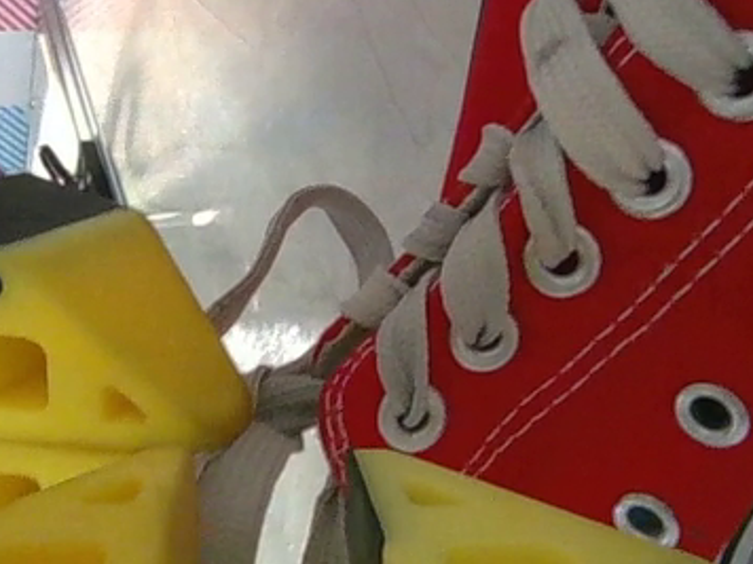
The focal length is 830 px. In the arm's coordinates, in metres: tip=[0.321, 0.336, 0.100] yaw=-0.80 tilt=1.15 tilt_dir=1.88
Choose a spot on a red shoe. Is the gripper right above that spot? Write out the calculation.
Red shoe: at (722, 174)
Spot straight below the gripper: (557, 428)
Error right in the image ≈ 0.021 m
Error up in the image ≈ 0.034 m
Image right, in the arm's axes = (cos(yaw), sin(yaw)) = (cos(-0.80), sin(-0.80)) = (0.697, -0.717)
Image up, in the arm's axes = (-sin(yaw), cos(yaw)) = (0.717, 0.697)
Move = error right · image right + error up · image up = 0.021 · (0.697, -0.717) + 0.034 · (0.717, 0.697) = (0.039, 0.009) m
Goal = tip + move = (0.321, 0.336) + (0.039, 0.009) = (0.360, 0.345) m
Length of the move = √(0.039² + 0.009²) = 0.040 m
Lined up (within 0.02 m)? 0.040 ≥ 0.02, so no
